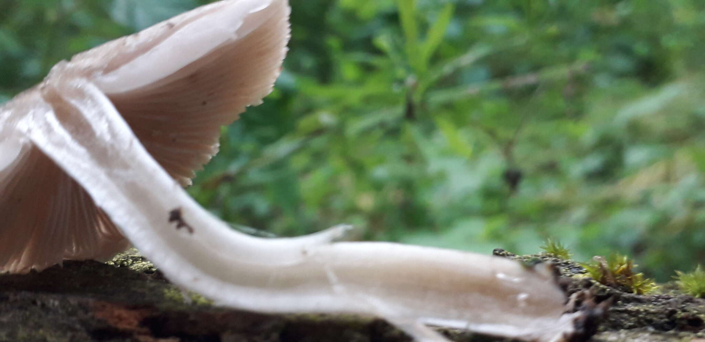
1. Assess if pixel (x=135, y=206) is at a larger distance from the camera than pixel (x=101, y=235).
No
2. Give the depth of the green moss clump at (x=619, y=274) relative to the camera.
95 millimeters
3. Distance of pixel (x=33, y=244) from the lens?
102 millimeters
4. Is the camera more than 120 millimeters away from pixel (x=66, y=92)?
No
